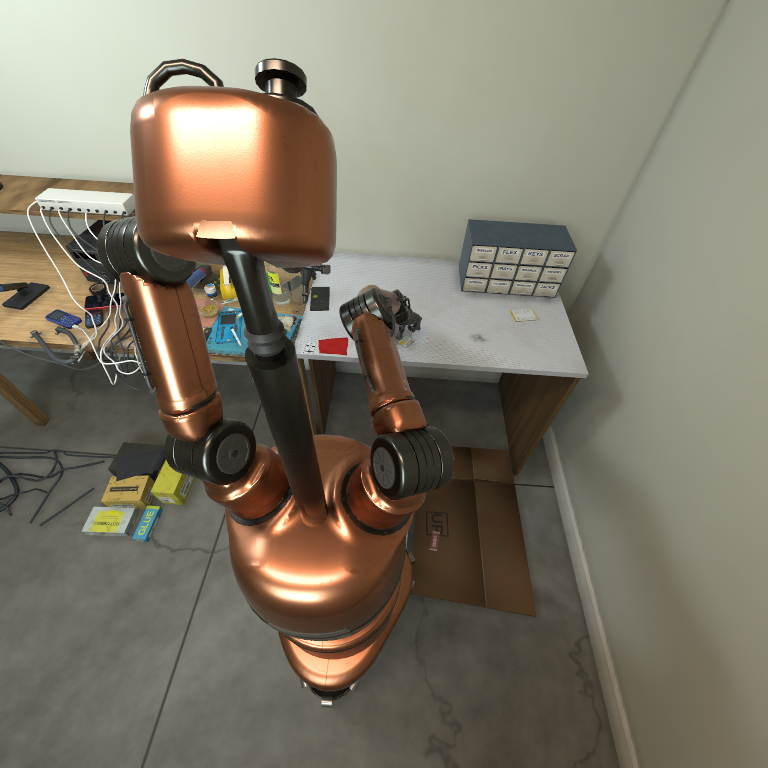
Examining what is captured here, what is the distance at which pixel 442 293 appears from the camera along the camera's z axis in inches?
59.61

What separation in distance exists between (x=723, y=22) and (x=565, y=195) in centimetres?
53.6

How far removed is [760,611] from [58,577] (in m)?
2.201

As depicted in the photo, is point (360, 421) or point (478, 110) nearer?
point (478, 110)

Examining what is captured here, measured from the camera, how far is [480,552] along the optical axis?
1623mm

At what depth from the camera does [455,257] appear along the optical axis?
1659 mm

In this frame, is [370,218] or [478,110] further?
[370,218]

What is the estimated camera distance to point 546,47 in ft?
3.690

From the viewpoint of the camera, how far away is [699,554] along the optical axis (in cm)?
100.3

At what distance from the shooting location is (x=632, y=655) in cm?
123.2

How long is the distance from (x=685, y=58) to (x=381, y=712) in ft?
7.286

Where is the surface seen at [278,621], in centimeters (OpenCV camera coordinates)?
(-19.5, 43.9, 72.0)

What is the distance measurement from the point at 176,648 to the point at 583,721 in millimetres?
1419

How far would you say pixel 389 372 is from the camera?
69.7cm

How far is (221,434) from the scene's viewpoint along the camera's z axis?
0.626 metres

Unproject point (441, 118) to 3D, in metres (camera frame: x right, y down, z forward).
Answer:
(0.188, -0.868, 1.275)

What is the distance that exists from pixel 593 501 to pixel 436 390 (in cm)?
94.8

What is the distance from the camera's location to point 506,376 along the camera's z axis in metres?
2.089

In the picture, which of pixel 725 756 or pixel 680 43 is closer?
pixel 725 756

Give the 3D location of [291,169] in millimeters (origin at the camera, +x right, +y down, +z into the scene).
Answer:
(-63, -146, 265)

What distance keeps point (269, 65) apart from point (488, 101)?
1222 millimetres

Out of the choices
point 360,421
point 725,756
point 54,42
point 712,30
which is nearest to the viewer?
point 725,756

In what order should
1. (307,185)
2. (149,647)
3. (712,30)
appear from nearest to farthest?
1. (307,185)
2. (712,30)
3. (149,647)
